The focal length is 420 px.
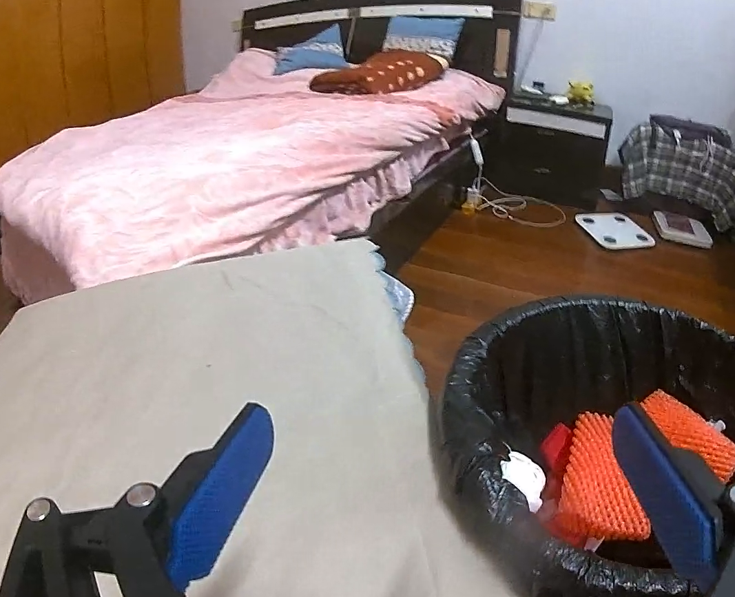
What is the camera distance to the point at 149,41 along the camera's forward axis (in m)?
2.694

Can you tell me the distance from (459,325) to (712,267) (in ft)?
3.845

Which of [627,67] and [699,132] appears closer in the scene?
[699,132]

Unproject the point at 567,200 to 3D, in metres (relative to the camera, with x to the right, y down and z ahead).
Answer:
(0.921, -0.463, 1.785)

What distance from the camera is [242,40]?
101.70 inches

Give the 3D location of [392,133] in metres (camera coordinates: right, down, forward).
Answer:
(0.063, -0.484, 1.184)

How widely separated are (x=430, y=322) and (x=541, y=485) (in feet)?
2.767

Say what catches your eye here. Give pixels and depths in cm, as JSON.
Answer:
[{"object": "bench", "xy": [164, 392], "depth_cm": 36.2}]

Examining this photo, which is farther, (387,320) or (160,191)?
(160,191)

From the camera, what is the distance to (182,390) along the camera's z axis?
36.4 cm

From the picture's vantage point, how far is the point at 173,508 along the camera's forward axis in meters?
0.073

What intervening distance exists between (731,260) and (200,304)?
6.503 feet

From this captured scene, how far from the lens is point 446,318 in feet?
3.963

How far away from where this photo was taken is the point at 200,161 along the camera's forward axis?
0.862m

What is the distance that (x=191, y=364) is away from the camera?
39.1cm

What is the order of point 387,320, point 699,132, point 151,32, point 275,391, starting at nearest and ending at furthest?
point 275,391
point 387,320
point 699,132
point 151,32

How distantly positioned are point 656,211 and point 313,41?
84.05 inches

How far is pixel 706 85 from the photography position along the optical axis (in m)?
1.369
